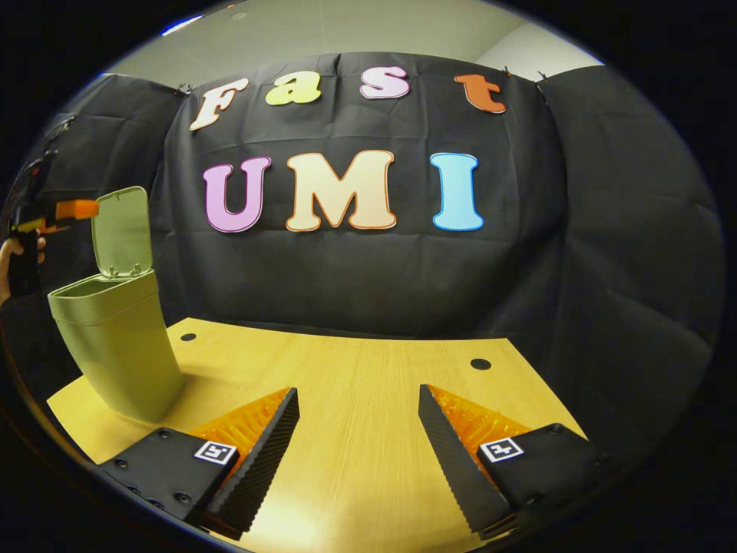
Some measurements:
The camera is separated from the spot at pixel 161,202 by 81.3 cm.
The distance from the camera to the spot at pixel 400,156 is 73.7 cm.
In the real scene, the spot at pixel 275,316 and the spot at pixel 161,202 are separated by 83.2 cm, point to point.
The 3D distance between the spot at pixel 163,173 and the spot at pixel 538,265 comes to 164.6 cm.
From the lens, the spot at pixel 163,173 is about 78.8 cm away.
The spot at pixel 243,167 is at a depth of 75.2 cm.
In camera coordinates, the spot at pixel 538,265 has a depth of 77.0 cm.
